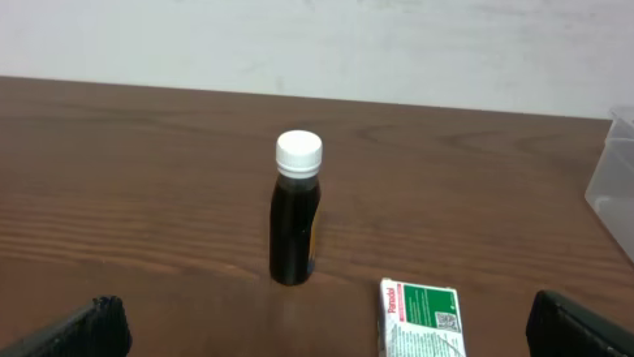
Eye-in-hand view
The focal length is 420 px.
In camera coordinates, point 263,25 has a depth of 565 mm.
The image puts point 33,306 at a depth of 293 mm.
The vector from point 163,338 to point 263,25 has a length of 424 mm.
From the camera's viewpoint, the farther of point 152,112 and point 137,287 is point 152,112.
